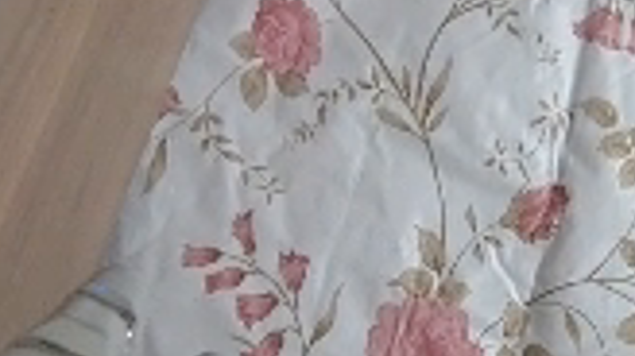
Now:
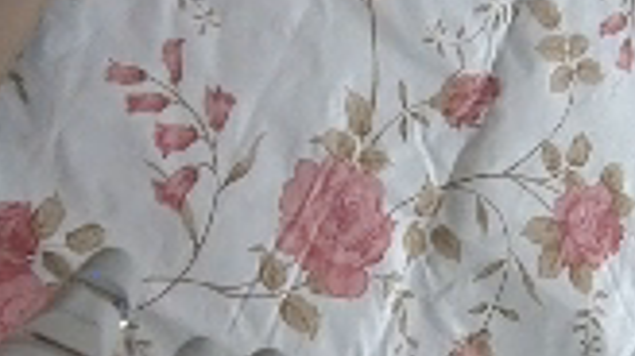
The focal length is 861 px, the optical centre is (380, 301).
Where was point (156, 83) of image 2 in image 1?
[231, 258]
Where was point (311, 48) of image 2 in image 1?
[375, 194]
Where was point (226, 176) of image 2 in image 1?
[311, 335]
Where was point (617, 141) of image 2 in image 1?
out of view
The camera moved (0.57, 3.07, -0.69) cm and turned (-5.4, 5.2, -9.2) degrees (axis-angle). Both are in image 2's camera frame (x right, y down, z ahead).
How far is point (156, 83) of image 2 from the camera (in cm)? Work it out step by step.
Same point in image 1: (231, 258)
Lens distortion: small, but non-square pixels can throw off triangulation
Depth ≈ 52.1 cm
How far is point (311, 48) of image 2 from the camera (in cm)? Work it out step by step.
Same point in image 1: (375, 194)
Lens distortion: small, but non-square pixels can throw off triangulation
Depth ≈ 54.7 cm
